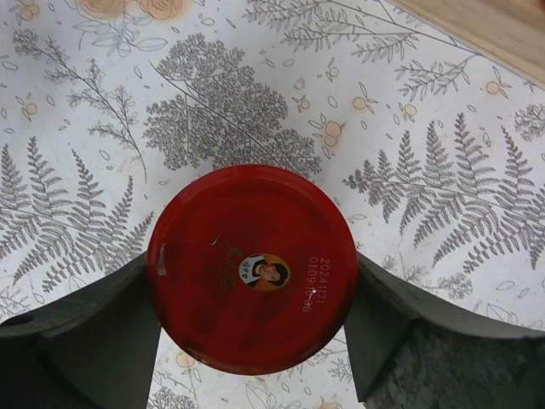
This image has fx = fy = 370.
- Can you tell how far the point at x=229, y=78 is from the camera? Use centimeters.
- Roughly 24.3 centimeters
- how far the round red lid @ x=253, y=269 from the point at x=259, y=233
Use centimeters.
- Roughly 1.1 centimeters
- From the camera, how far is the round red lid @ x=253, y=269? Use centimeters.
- Roughly 11.0 centimeters
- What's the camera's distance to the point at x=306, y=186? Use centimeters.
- Roughly 11.2 centimeters
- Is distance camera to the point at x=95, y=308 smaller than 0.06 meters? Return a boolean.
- False
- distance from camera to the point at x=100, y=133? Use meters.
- Roughly 0.241 meters
